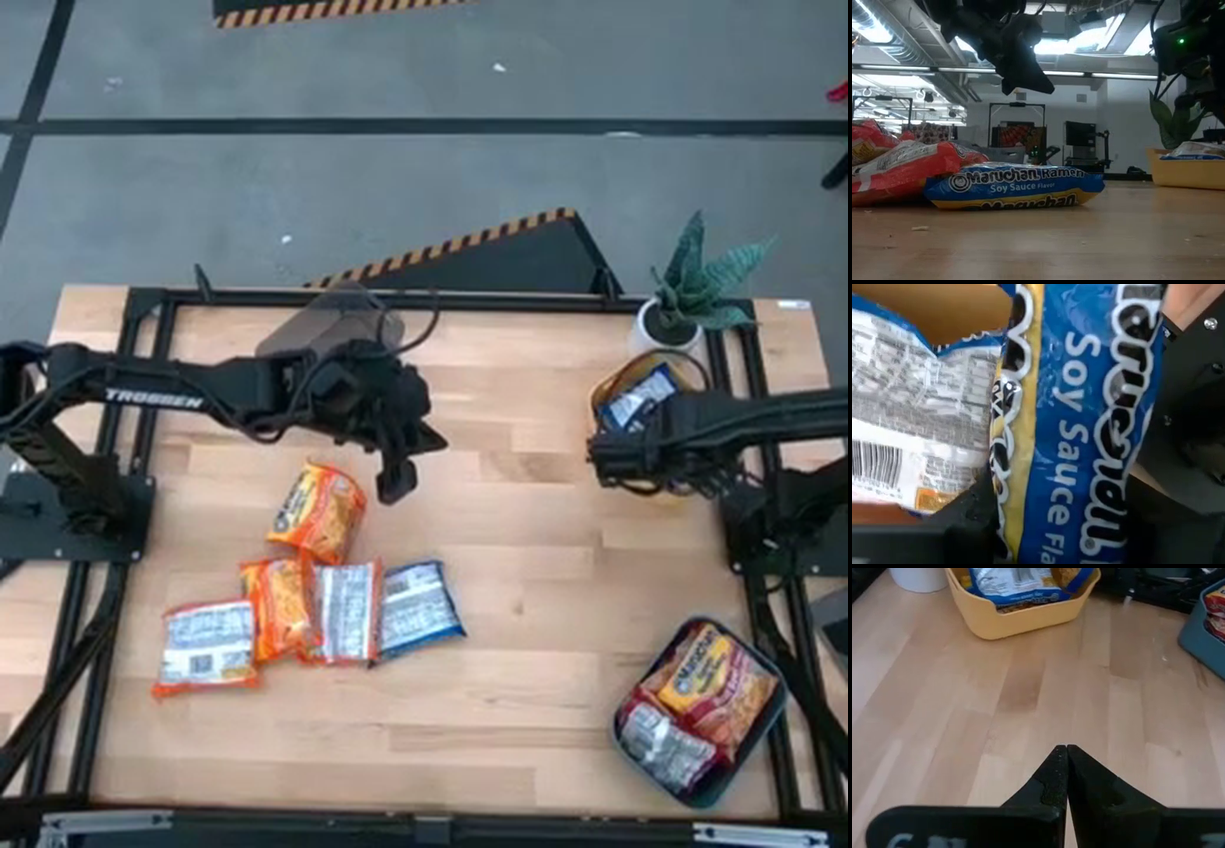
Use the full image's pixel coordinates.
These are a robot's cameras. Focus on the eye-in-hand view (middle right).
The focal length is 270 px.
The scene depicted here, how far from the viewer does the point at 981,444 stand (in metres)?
0.123

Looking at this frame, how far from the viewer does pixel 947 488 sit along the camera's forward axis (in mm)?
123

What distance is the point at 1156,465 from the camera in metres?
0.203

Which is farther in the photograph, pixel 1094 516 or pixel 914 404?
pixel 914 404

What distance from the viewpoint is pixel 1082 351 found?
0.186 feet

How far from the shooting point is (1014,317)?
60 millimetres

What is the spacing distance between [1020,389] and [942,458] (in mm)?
76

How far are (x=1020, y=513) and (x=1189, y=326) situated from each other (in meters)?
0.221

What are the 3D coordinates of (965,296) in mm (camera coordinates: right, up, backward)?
(-39, 69, -141)

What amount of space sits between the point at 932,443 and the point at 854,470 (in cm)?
4.0

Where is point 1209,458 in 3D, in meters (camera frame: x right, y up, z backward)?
(0.104, -0.021, -0.170)

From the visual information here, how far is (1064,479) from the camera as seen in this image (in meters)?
0.061

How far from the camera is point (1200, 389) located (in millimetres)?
180

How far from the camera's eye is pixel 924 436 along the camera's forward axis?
118 millimetres

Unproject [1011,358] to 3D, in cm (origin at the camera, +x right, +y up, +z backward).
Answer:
(-0.6, 1.5, -6.1)

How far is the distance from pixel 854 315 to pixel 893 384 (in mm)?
38

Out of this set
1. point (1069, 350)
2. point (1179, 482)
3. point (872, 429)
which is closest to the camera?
point (1069, 350)

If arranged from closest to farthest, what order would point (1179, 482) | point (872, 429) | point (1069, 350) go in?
point (1069, 350) → point (872, 429) → point (1179, 482)

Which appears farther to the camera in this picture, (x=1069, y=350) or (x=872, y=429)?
(x=872, y=429)

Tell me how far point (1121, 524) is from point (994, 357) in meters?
0.090

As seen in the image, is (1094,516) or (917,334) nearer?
(1094,516)

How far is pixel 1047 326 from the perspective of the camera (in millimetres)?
57
